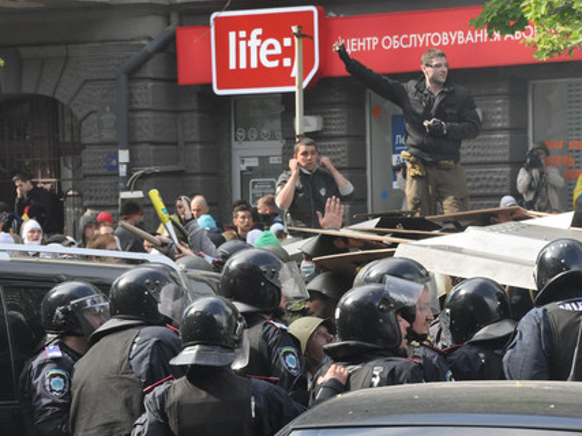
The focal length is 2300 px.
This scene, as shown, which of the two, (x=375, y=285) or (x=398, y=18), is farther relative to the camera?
(x=398, y=18)

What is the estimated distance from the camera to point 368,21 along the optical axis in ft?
100

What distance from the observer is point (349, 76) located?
103 feet

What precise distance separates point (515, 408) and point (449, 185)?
12528 mm

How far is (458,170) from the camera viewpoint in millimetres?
18313

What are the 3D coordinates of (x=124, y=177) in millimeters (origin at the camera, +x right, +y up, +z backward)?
(-2386, 577, -32979)

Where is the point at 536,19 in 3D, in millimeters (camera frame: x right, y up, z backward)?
(2304, 1862, -21536)

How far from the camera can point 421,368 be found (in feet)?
27.6

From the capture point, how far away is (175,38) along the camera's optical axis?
33085 mm

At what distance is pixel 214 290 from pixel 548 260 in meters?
2.65

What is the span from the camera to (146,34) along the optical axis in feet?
108

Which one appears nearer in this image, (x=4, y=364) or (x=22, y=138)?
(x=4, y=364)

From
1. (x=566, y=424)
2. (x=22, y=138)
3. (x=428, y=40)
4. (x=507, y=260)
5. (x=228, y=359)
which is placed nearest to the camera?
(x=566, y=424)

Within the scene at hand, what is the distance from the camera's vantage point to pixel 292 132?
3243 cm

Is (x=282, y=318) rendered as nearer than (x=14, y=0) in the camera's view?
Yes

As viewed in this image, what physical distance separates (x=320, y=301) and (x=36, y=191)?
715 inches

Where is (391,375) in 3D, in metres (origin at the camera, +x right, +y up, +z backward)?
(0.36, -0.56, -8.15)

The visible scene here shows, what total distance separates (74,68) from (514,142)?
24.0ft

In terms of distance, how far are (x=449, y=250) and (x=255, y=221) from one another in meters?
11.9

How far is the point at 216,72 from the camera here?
105 feet

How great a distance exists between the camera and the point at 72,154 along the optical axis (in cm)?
3532

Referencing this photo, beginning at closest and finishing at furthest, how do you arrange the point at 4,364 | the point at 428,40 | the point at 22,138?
the point at 4,364
the point at 428,40
the point at 22,138

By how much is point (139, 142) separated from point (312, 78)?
3.37m
